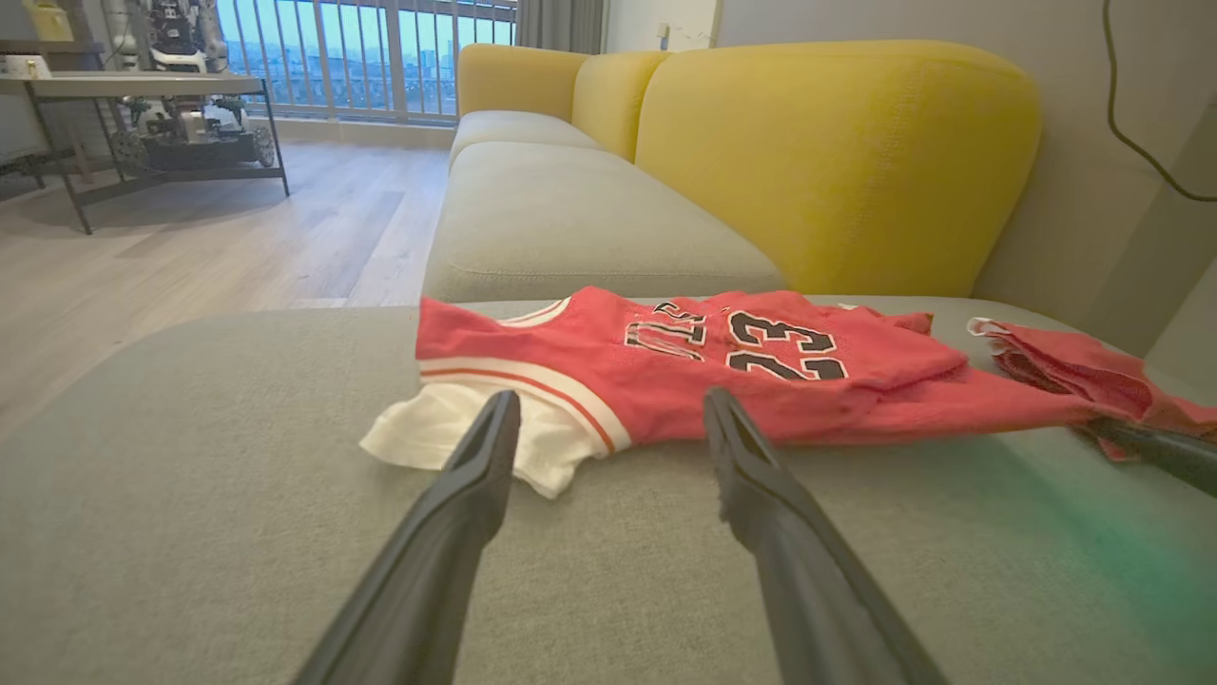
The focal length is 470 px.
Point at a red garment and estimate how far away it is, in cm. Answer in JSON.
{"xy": [804, 391], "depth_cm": 26.1}
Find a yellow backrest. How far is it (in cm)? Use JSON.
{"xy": [847, 146], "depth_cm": 67.6}
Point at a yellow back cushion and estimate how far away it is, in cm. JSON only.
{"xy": [614, 74], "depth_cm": 180.1}
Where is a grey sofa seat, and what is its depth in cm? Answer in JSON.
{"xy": [201, 507], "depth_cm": 22.1}
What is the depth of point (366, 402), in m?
0.296
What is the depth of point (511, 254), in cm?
65.0
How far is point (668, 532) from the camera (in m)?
0.233
